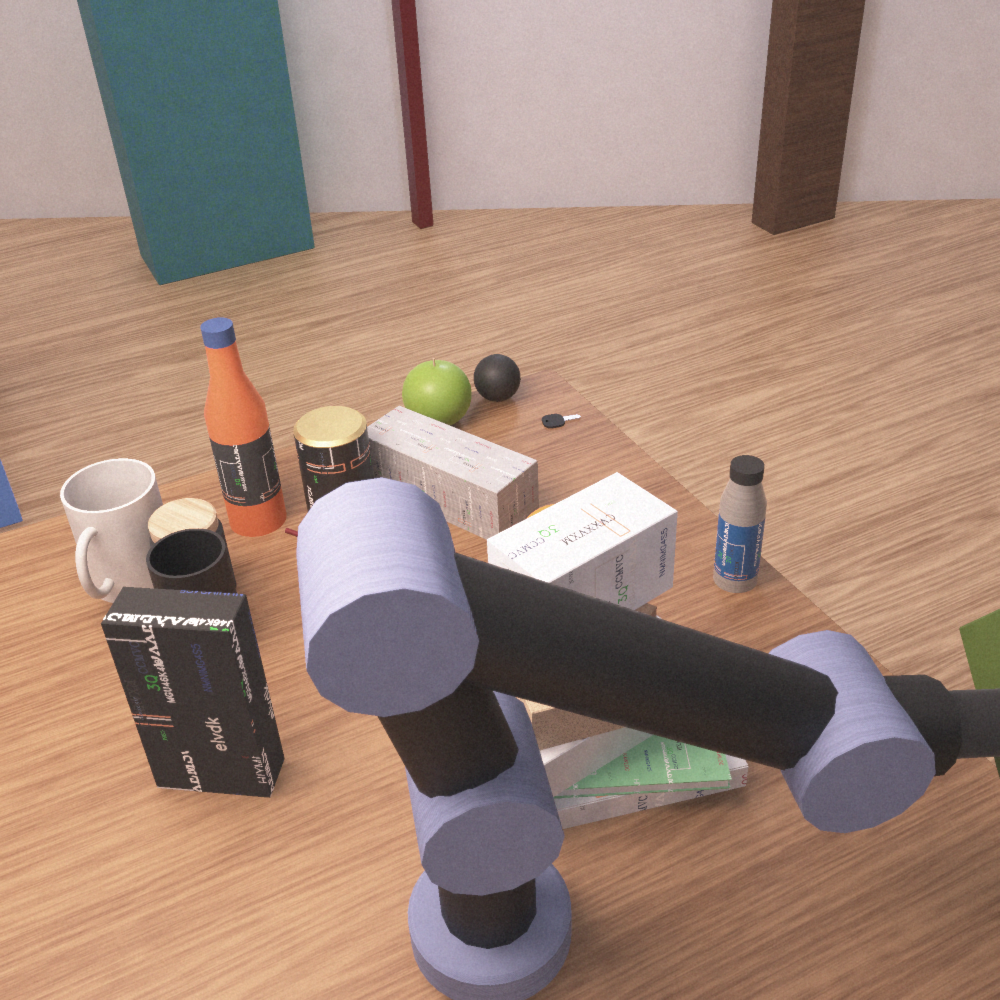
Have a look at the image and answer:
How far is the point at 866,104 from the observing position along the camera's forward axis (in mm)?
3325

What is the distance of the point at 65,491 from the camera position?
1077mm

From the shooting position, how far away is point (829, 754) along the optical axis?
2.202ft

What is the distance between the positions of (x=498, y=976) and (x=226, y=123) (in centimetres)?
278.8

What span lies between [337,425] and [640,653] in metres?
0.589

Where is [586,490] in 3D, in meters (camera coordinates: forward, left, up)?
(0.836, -0.063, 0.007)

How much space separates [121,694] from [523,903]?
449mm

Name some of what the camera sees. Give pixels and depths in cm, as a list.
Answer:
- ball (497,377): 133.6 cm
- key (557,420): 133.1 cm

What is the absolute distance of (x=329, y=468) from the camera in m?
1.137

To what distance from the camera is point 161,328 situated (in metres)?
3.028

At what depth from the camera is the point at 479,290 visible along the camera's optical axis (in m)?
3.127

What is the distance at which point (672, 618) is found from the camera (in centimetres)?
105.9

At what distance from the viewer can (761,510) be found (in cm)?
103.0

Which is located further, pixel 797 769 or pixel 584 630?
pixel 797 769

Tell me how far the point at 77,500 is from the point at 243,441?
0.168 meters

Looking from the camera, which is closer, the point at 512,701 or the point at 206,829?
the point at 512,701

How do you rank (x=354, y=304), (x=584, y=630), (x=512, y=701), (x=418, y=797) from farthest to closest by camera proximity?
(x=354, y=304), (x=512, y=701), (x=418, y=797), (x=584, y=630)

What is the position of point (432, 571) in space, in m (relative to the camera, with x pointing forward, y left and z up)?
(0.563, 0.033, -0.035)
